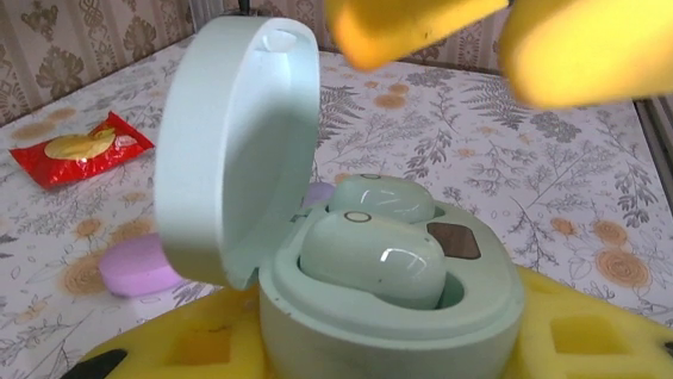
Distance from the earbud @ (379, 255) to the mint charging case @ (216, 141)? about 2.6 cm
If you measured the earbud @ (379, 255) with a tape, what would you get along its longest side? about 2.1 cm
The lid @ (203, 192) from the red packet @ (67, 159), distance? about 47.1 cm
